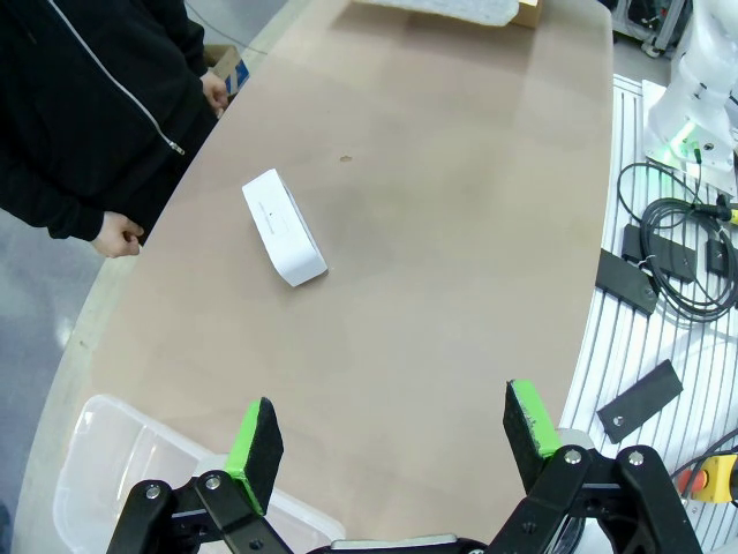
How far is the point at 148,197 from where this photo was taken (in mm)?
699

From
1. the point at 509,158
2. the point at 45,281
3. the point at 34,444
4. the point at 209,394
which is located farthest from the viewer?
the point at 45,281

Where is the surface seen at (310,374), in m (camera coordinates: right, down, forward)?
(-0.065, 0.104, 0.465)

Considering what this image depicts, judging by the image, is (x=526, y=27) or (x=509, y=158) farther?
(x=526, y=27)

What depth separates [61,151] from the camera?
512 millimetres

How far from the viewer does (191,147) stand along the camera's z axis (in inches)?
28.18

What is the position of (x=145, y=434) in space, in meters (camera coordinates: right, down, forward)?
(-0.283, 0.193, 0.456)

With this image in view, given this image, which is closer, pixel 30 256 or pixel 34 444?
pixel 34 444

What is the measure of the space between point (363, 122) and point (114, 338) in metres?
0.474

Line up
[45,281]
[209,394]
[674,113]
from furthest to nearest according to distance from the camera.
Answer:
[45,281], [674,113], [209,394]

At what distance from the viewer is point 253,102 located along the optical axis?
62.5cm

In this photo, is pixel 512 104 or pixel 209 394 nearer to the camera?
pixel 209 394

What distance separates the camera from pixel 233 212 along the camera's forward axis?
0.554m

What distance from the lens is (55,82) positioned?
1.421ft

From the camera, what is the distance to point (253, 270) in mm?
519

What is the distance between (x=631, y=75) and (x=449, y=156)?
188.8cm

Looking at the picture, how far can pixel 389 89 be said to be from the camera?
0.594 meters

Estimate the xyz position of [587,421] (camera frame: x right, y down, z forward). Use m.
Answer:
(0.322, 0.204, 0.532)

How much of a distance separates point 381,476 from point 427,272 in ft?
0.778

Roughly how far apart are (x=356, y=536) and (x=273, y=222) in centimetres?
36.0

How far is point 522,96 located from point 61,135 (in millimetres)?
714

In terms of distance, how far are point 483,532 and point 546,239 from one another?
1.148 ft

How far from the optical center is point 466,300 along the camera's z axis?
470 millimetres
